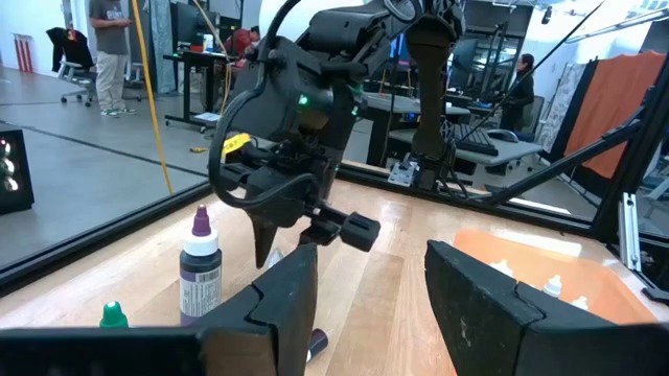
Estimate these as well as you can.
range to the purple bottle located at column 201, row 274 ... 28.0 centimeters
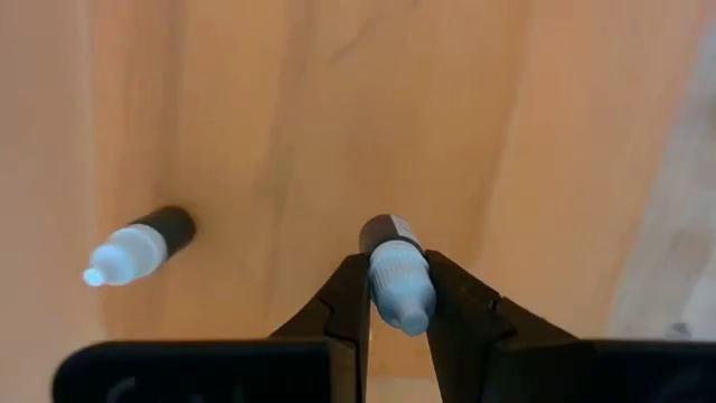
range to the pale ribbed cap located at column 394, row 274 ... 8.5 centimeters
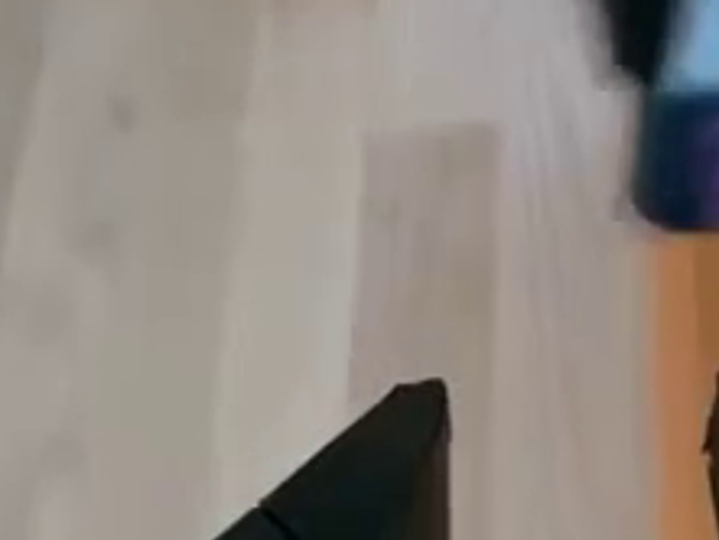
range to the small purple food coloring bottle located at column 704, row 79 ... 14.5 centimeters
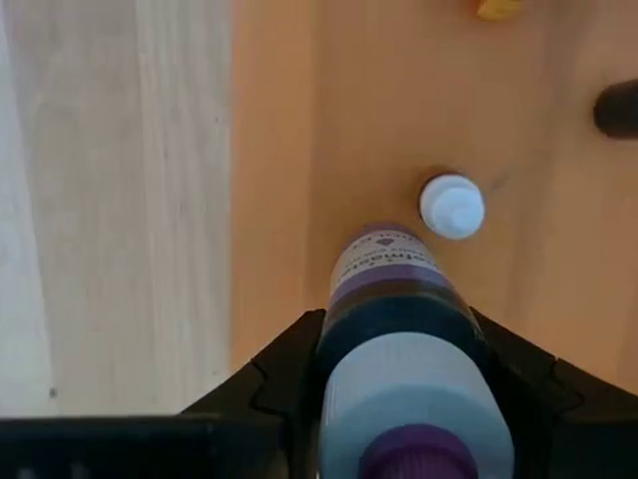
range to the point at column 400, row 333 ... 7.0 centimeters
